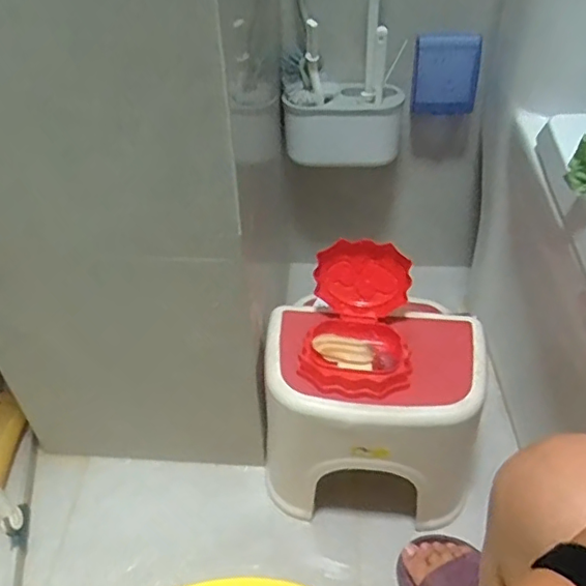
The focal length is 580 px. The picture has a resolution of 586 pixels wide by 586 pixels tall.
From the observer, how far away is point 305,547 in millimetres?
808

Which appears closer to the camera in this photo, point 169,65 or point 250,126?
point 169,65

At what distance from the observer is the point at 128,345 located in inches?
27.10

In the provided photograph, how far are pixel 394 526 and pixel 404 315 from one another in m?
0.298

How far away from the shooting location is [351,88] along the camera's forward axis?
0.920 m

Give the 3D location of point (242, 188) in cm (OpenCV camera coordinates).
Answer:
(-9.0, -18.7, 104.7)

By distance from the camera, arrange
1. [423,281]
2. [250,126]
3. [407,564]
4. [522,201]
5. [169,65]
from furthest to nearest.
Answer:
1. [423,281]
2. [250,126]
3. [522,201]
4. [407,564]
5. [169,65]

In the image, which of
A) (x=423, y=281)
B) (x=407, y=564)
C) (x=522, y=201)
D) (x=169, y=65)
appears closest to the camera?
(x=169, y=65)

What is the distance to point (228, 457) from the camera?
886mm

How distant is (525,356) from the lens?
92.3cm

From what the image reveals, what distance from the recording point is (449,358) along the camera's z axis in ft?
2.397

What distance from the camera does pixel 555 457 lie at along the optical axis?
14.75 inches

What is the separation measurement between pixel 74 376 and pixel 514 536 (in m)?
0.548

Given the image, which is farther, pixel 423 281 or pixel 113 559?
pixel 423 281

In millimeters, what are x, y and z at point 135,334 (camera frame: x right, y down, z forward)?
(-183, 49, 676)

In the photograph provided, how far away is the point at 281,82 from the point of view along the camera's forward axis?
0.894 m

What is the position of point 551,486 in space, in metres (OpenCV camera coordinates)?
(0.158, 0.118, 0.357)

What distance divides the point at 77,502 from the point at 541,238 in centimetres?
74.5

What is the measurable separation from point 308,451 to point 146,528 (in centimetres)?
28.6

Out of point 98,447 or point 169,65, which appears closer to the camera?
point 169,65

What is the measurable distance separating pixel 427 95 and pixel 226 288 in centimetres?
54.6

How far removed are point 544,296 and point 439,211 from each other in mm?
348

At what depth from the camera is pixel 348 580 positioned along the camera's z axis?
0.775 m
